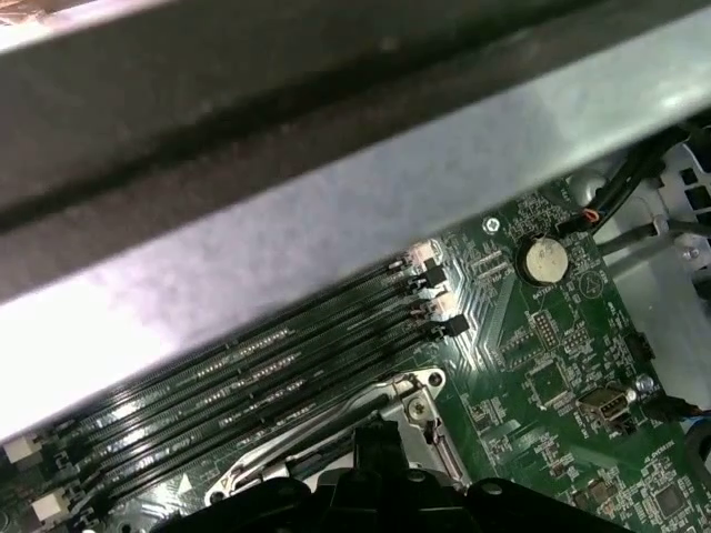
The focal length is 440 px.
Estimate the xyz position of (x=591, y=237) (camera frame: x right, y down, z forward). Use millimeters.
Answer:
(108, -16, 199)

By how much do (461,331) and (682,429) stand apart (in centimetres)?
12.6

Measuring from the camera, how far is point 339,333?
0.173m

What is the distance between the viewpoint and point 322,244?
0.026 m

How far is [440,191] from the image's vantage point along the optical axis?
2.7 centimetres

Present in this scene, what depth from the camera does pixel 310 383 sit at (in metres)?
0.170

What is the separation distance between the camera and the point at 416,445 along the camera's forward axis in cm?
16.9

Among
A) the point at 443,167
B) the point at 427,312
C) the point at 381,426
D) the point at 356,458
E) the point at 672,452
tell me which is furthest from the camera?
the point at 672,452

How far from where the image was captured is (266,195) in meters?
0.025

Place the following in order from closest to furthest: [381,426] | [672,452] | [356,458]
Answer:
[356,458] → [381,426] → [672,452]

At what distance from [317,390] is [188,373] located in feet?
0.158

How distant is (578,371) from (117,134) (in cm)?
20.9

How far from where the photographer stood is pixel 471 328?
185mm

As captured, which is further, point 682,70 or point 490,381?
point 490,381

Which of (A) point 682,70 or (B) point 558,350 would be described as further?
(B) point 558,350

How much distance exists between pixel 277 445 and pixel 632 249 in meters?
0.194

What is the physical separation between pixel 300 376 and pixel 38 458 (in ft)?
0.288

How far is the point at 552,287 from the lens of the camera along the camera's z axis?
193 mm

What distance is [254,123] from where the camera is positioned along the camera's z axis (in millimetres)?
25

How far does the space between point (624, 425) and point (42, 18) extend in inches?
11.44

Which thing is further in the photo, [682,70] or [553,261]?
[553,261]

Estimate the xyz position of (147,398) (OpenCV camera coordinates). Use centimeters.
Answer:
(-7.5, 4.6, 15.9)

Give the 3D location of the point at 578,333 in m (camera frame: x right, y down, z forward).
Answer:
(0.100, 0.028, 0.194)
